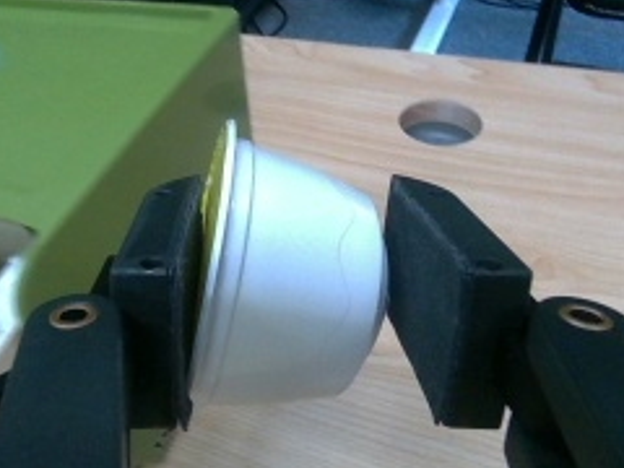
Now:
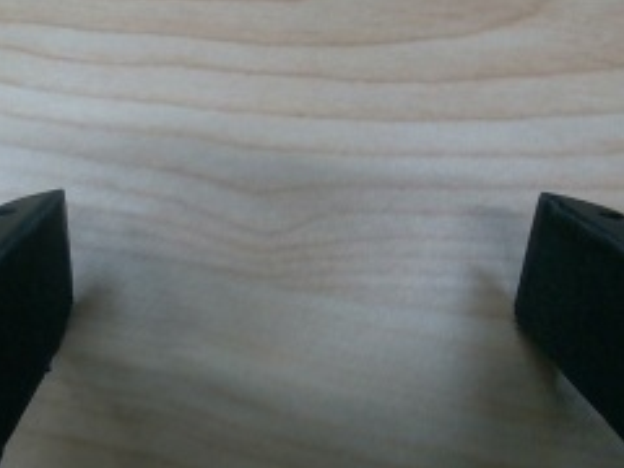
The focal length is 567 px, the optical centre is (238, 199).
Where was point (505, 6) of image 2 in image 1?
out of view
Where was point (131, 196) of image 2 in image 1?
out of view
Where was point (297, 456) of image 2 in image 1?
out of view
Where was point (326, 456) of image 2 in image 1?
out of view
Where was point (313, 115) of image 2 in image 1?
out of view
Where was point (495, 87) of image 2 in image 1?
out of view
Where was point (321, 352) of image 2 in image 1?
out of view
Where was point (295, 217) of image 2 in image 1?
out of view
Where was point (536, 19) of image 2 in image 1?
out of view
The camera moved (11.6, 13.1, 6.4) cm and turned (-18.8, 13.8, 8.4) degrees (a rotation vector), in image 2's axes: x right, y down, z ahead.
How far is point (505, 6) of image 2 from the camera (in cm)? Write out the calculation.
Match in image 1: out of view, so can't triangulate
Estimated depth ≈ 13.7 cm
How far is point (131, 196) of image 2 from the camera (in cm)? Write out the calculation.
Match in image 1: out of view, so can't triangulate
Estimated depth ≈ 11.4 cm
